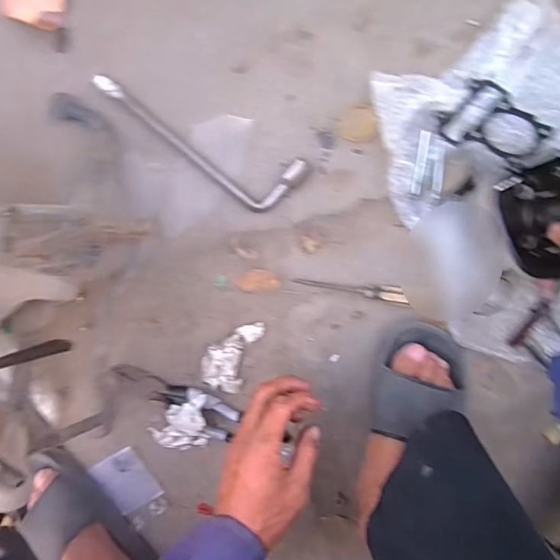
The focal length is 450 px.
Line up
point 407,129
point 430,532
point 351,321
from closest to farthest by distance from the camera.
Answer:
point 430,532 < point 407,129 < point 351,321

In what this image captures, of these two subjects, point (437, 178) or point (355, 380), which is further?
point (355, 380)

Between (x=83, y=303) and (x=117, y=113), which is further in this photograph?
(x=83, y=303)

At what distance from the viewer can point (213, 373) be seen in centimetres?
54.3

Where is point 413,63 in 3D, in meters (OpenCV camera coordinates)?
(0.140, -0.229, 0.471)

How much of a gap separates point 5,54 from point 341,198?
44.1cm

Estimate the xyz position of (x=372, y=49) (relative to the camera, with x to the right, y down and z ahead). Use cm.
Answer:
(9.8, -24.5, 47.3)

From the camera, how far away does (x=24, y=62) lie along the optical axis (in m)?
0.533

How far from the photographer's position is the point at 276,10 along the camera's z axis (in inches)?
18.98

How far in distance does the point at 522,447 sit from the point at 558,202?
0.943ft

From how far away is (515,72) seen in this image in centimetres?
46.4

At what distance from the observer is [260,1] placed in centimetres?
48.2

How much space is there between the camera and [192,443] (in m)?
0.540

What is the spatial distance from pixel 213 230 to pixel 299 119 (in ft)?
0.529

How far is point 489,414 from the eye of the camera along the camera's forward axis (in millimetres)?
539

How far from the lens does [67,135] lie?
55.5cm

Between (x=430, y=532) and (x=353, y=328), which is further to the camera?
(x=353, y=328)

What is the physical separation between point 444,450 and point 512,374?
0.186 m

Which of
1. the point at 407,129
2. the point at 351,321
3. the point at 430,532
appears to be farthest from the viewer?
the point at 351,321

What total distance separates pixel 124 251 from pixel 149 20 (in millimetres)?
265

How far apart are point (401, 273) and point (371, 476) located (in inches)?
8.93

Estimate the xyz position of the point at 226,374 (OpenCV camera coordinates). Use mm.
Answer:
(-66, 116, 547)

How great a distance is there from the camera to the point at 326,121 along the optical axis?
1.639 feet
